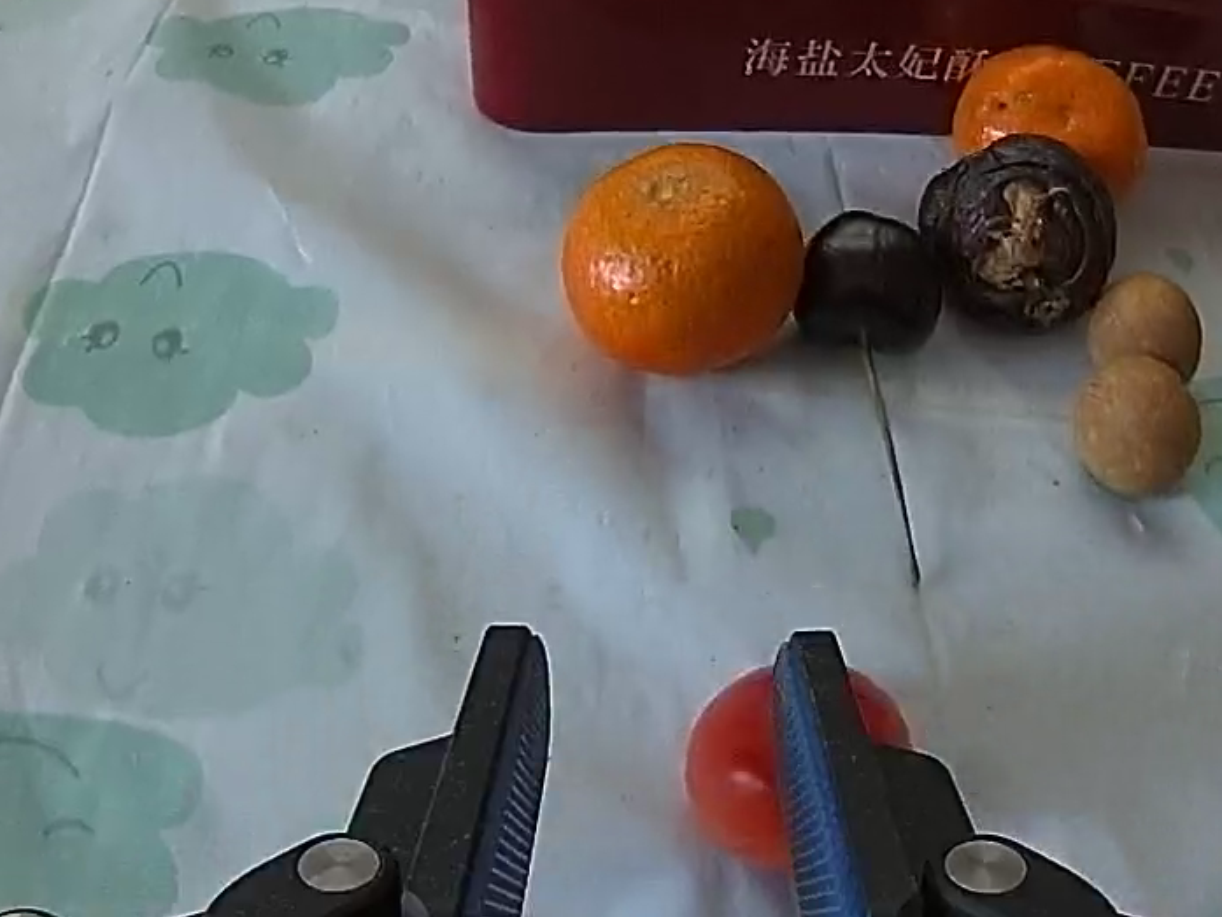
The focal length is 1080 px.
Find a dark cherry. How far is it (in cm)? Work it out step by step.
Pixel: (868, 281)
Edges: (862, 349), (882, 216)
Size in pixels = √((882 − 862)² + (349 − 216)²) = 134 px
Real size ≈ 2.5 cm
Depth = focal length × real size ÷ size in pixels = 1080 × 2.5 ÷ 134 = 20.1 cm
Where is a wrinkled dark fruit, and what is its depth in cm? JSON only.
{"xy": [1017, 228], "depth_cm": 18.8}
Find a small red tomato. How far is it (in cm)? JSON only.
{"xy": [737, 781], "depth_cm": 13.0}
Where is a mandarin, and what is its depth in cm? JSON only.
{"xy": [684, 258], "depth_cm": 17.4}
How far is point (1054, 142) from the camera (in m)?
0.19
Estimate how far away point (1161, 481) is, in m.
0.17
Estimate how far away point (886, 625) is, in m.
0.17
